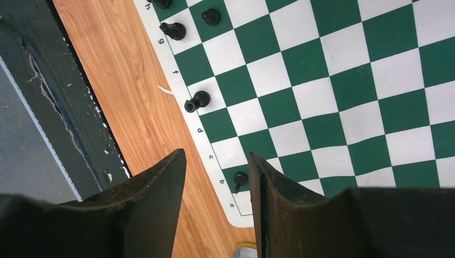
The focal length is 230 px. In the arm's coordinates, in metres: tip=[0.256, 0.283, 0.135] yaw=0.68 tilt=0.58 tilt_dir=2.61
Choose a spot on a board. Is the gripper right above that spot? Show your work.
Board: at (322, 80)
Going straight down, the gripper lands at: (244, 109)
Gap right in the picture ≈ 0.076 m
Gap up in the picture ≈ 0.034 m
Picture right, in the arm's axes = (cos(yaw), sin(yaw)) = (cos(0.68), sin(0.68)) = (0.778, 0.629)
Picture up, in the arm's axes = (-sin(yaw), cos(yaw)) = (-0.629, 0.778)
Move = gap right · picture right + gap up · picture up = 0.076 · (0.778, 0.629) + 0.034 · (-0.629, 0.778) = (0.038, 0.074) m
Target = tip + move = (0.256, 0.283) + (0.038, 0.074) = (0.294, 0.357) m
Distance to move = √(0.038² + 0.074²) = 0.083 m
Lined up (within 0.02 m)? 0.083 ≥ 0.02, so no
